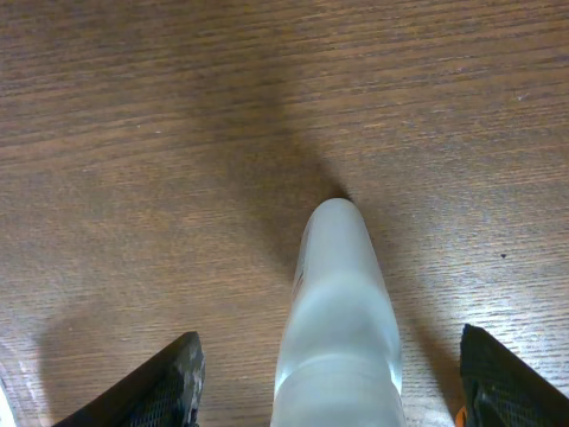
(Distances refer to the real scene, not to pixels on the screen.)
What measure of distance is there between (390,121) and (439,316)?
0.101 metres

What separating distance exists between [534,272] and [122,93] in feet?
0.692

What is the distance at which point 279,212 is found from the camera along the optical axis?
18.3cm

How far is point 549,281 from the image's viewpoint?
0.588ft

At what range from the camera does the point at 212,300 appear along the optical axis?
0.650 feet

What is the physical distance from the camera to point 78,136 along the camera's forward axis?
183mm

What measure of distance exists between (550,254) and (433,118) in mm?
90

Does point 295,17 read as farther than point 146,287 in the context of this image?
No

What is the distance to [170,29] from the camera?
0.548 feet

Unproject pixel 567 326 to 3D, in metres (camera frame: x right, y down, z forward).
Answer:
(0.145, 0.058, 0.185)

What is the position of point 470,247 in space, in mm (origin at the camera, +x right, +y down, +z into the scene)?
(90, 16, 179)

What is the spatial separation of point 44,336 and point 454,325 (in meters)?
0.215

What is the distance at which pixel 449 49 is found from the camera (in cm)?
15.8

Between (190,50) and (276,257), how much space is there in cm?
10.1

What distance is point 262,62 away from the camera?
166 millimetres

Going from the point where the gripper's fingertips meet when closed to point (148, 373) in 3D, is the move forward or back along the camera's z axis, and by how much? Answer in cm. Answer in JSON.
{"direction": "back", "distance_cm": 2.0}

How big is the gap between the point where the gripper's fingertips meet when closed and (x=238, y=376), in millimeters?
130

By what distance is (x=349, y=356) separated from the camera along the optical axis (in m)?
0.084

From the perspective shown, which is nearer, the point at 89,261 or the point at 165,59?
the point at 165,59

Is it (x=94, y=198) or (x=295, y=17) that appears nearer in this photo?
(x=295, y=17)

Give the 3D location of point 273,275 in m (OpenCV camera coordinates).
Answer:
(-0.005, 0.031, 0.191)

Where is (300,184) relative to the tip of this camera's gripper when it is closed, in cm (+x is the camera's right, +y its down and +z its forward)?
(0.0, -4.8, 8.4)

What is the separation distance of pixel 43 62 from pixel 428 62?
16.8 centimetres

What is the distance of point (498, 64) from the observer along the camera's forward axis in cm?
15.7

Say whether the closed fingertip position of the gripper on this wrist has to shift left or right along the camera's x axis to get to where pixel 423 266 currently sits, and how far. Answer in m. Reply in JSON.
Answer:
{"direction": "right", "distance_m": 0.060}
